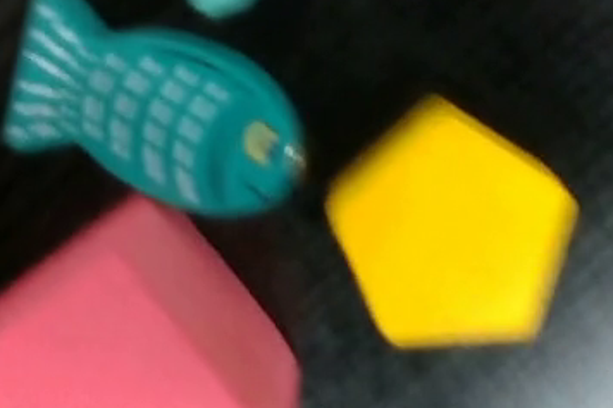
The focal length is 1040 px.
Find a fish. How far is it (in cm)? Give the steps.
Position in the image: (171, 109)
Opposite edges: (18, 60), (304, 160)
Apparent size = √((304 - 18)² + (160 - 60)²) = 303 px
Real size ≈ 4.2 cm
Distance from the camera = focal length · real size / apparent size = 1040 · 4.2 / 303 = 14.4 cm
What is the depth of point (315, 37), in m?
0.153
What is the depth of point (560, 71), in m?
0.154
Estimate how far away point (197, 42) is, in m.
0.149
